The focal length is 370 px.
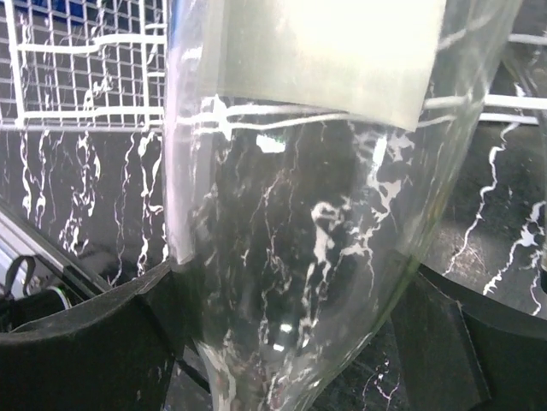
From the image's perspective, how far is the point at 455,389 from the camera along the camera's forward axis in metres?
0.080

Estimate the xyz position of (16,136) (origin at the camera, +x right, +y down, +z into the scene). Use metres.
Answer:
(-0.365, -0.098, 0.550)

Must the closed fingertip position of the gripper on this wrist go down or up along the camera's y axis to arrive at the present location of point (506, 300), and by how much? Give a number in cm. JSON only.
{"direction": "down", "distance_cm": 3.8}

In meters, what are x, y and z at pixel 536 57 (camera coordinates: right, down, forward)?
(0.138, -0.078, 0.185)

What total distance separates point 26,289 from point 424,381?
0.634 meters

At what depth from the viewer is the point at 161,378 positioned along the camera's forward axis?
0.105 meters

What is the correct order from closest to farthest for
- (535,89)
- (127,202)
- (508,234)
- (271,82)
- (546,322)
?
(546,322), (271,82), (535,89), (508,234), (127,202)

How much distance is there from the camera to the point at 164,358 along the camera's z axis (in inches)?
4.24

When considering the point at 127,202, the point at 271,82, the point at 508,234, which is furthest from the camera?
the point at 127,202

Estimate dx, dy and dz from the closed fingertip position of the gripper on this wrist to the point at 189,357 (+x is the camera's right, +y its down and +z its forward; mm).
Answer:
(-100, 146, 262)

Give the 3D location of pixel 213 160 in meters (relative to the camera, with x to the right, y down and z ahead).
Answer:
(-0.016, -0.012, 0.099)

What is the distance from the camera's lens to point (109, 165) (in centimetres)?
43.2

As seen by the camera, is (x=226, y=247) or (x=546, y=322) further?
(x=226, y=247)

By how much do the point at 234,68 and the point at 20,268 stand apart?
0.620m

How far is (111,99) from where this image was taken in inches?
16.28

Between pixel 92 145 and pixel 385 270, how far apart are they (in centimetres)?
42.8

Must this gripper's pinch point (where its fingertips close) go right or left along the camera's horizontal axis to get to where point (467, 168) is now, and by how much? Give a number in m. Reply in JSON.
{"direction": "right", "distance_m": 0.113}

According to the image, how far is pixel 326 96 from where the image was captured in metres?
0.097

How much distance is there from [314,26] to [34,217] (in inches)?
23.03

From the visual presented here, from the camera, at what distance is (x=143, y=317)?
0.093 metres

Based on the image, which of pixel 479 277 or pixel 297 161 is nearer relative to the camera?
pixel 297 161

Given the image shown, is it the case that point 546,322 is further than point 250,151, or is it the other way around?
point 250,151

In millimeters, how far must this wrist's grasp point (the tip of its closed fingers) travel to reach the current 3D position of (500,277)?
153

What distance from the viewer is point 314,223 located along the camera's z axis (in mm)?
97

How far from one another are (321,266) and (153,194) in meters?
0.331

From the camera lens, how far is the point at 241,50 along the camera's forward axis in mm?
96
